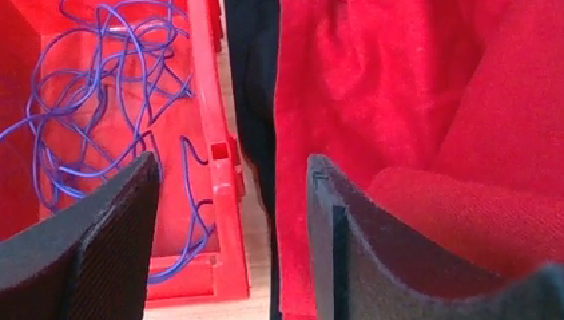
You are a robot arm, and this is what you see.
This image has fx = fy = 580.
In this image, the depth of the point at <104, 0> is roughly 30.8 cm.
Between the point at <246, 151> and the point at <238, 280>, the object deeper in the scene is the point at <246, 151>.
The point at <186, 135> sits 31.8 cm from the camera.
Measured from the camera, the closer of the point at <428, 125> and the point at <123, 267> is the point at <123, 267>.
